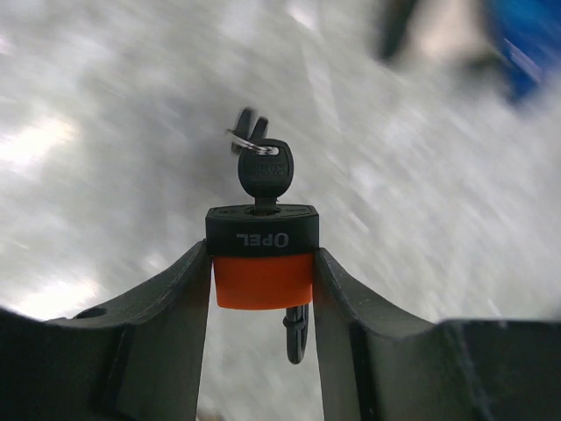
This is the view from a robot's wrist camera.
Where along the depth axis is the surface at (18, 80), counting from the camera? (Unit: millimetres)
roughly 173 millimetres

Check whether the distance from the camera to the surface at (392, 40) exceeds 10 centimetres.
yes

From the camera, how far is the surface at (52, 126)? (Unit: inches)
roughly 7.2 inches

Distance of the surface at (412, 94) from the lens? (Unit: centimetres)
roughly 27.8 centimetres

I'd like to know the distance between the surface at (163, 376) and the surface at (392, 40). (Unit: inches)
roughly 10.1 inches

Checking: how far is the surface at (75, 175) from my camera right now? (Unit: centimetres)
roughly 19.2 centimetres

